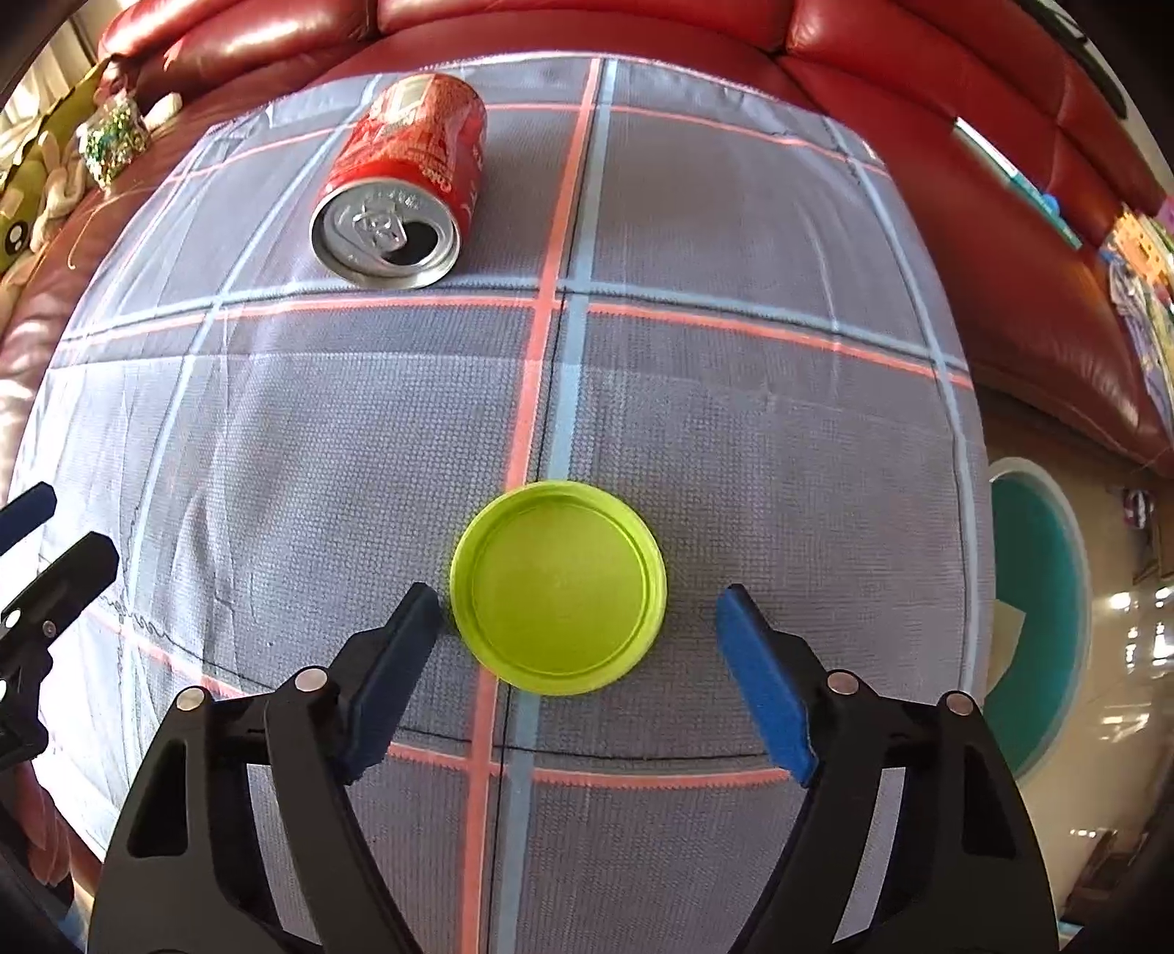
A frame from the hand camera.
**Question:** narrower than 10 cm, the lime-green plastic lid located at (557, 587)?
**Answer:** yes

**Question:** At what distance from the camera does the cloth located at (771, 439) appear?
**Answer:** 13.6 cm

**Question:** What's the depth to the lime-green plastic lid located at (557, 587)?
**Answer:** 11.9 cm

